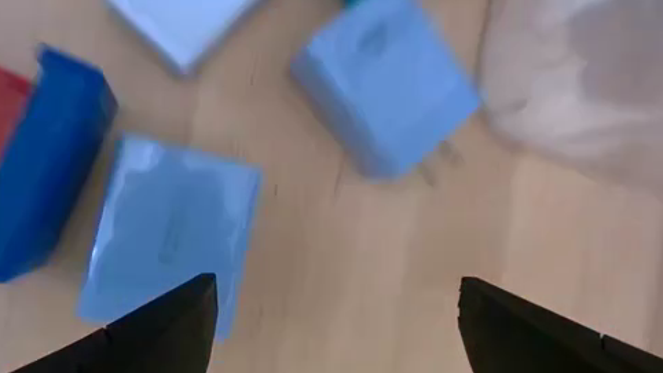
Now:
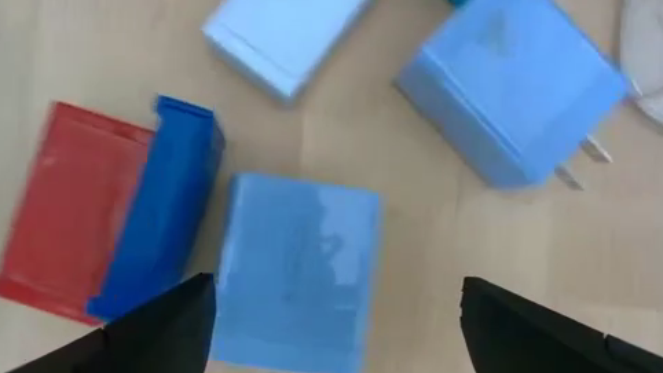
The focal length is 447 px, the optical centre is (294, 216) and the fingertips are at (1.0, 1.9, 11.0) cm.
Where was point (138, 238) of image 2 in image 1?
[10, 190]
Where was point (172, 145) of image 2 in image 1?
[55, 98]
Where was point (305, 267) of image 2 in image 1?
[186, 234]
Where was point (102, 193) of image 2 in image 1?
out of view
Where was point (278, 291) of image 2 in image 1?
[157, 253]
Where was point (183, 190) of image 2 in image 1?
[66, 147]
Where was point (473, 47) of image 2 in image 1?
[355, 46]
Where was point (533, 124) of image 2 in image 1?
[399, 123]
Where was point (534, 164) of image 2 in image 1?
[398, 158]
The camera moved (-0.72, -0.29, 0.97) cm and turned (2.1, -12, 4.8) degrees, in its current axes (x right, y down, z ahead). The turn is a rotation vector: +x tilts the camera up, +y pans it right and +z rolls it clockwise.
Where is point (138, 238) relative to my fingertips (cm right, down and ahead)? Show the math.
Same point in image 1: (10, 190)
Lens distortion: small
Without the rotation = (10, 190) rotated by (-2.1, 12, -4.8) degrees = (127, 226)
Parallax in y = 226 − 238 = -12 px
Pixels from centre = 226 − 216 = 10 px
Depth = (focal length × move down − pixels from centre × move ahead) / parallax = (447 × (-0.29) − 10 × 0.97) / (-12) = (-129.63 − 9.7) / (-12) = -139.33 / (-12) = 11.6 cm
Right of the camera = (x − centre x) × depth / focal length = (138 − 294) × 11.6 / 447 = -4.0 cm
Down from the camera = (y − centre y) × depth / focal length = (238 − 216) × 11.6 / 447 = 0.6 cm
From the fingertips = (right, down, depth) − fingertips = (-4.0, 0.6, 11.6) − (1.0, 1.9, 11.0) = (-5.0, -1.3, 0.6) cm
Would the fingertips close on that exact spot? no
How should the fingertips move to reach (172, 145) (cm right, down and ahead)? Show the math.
Same point in image 1: (55, 98)
Lens distortion: small, but the parallax is too slight for a reliable depth
Depth ≈ 12.6 cm
Right of the camera = (x − centre x) × depth / focal length = (172 − 294) × 12.6 / 447 = -3.4 cm
Down from the camera = (y − centre y) × depth / focal length = (145 − 216) × 12.6 / 447 = -2.0 cm
From the fingertips = (right, down, depth) − fingertips = (-3.4, -2.0, 12.6) − (1.0, 1.9, 11.0) = (-4.4, -3.9, 1.6) cm
Would the fingertips close on that exact spot? no
